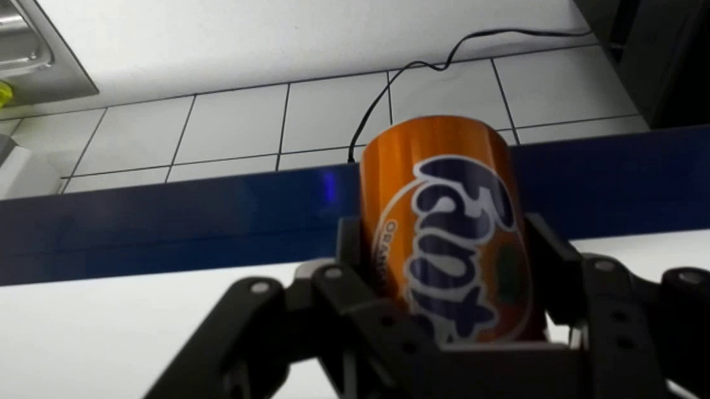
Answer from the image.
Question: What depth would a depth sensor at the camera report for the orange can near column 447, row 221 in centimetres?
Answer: 13.6

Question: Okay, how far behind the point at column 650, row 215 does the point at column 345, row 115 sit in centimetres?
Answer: 61.4

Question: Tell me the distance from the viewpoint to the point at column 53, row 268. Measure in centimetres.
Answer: 28.9

